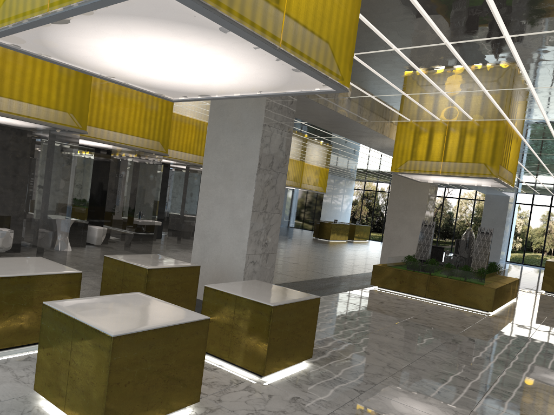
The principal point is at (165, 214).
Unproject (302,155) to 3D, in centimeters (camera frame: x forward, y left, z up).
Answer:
(3011, -897, 386)

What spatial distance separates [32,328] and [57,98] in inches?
271

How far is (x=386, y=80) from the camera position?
37.2 ft

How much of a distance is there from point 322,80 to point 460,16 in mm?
3698

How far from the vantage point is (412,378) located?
767cm

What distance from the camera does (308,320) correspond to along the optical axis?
752 centimetres

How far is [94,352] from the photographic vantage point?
4.66m

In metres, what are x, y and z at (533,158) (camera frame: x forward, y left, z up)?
(20.01, -15.97, 2.45)

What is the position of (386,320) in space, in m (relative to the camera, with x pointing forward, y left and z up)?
(11.67, -5.58, -2.69)

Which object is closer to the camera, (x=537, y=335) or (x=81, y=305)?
(x=81, y=305)

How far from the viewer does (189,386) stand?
5.45m

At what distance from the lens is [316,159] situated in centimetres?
3135

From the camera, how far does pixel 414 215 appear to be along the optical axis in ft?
68.2

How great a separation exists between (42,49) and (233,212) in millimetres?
6393

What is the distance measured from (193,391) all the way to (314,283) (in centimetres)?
1148

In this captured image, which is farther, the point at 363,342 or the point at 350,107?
the point at 350,107

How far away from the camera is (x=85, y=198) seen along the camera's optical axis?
17.6 metres

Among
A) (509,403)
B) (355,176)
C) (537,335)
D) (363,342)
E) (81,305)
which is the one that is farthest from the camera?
(355,176)

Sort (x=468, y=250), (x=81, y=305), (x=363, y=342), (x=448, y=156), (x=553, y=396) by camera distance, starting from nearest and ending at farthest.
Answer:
(x=81, y=305), (x=553, y=396), (x=363, y=342), (x=448, y=156), (x=468, y=250)

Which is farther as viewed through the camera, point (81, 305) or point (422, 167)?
point (422, 167)

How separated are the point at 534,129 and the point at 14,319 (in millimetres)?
16516

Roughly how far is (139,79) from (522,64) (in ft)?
26.2

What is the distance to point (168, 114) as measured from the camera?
17.0m
